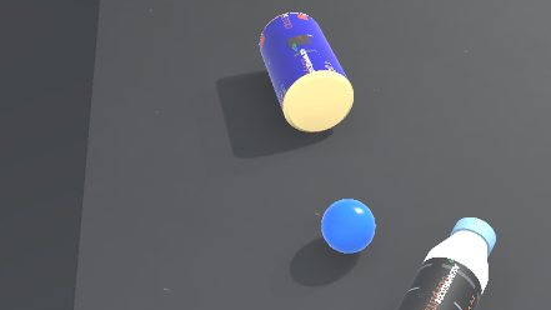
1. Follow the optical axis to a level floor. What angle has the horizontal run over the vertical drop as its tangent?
51°
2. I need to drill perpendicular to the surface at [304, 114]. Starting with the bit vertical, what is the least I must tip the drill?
90°
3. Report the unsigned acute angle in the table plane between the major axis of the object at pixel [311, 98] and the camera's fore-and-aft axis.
12°
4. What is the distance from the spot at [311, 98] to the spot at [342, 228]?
15.2cm
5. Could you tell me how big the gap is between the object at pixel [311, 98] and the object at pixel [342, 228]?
11.9cm
